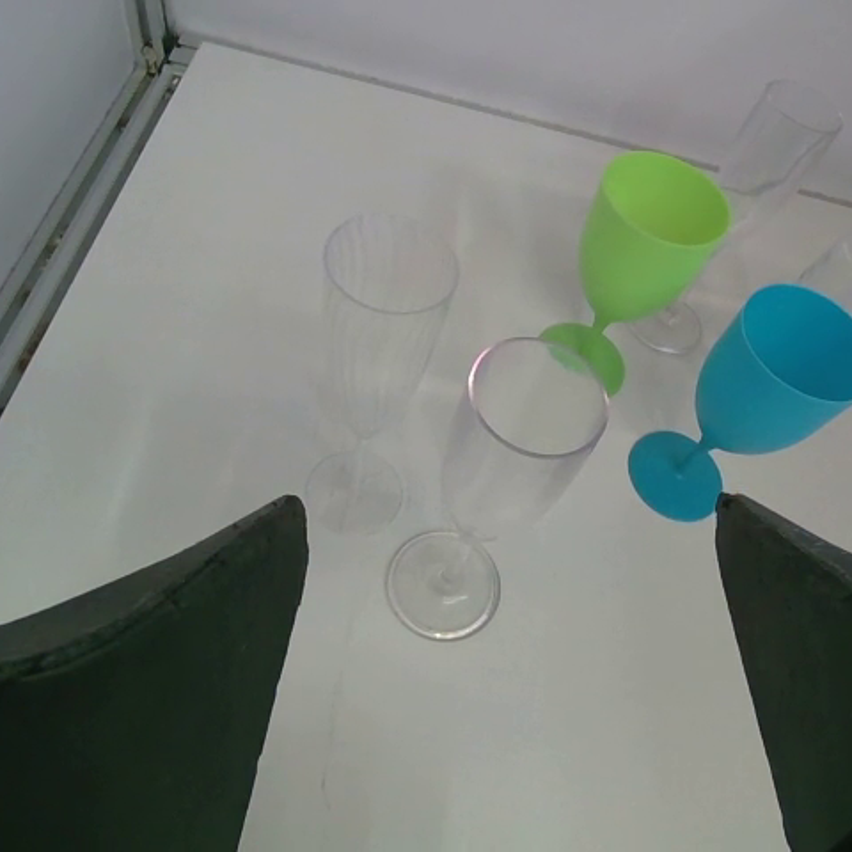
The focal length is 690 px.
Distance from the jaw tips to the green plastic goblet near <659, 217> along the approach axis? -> 31.4 centimetres
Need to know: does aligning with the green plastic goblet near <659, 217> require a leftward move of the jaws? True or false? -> false
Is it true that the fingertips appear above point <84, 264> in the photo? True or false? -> false
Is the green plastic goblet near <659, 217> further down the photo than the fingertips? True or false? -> false
